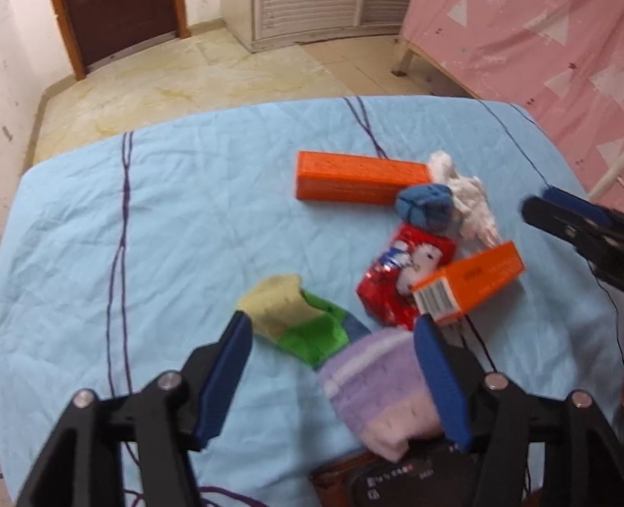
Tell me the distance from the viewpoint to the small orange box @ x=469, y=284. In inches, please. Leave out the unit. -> 5.4
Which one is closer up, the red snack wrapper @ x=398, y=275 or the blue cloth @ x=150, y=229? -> red snack wrapper
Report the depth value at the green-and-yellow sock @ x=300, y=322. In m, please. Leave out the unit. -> 0.156
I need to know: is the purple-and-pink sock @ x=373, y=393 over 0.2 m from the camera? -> nope
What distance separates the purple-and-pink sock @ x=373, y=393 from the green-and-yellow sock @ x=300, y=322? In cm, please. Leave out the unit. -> 5.1
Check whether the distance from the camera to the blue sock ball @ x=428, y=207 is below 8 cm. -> nope
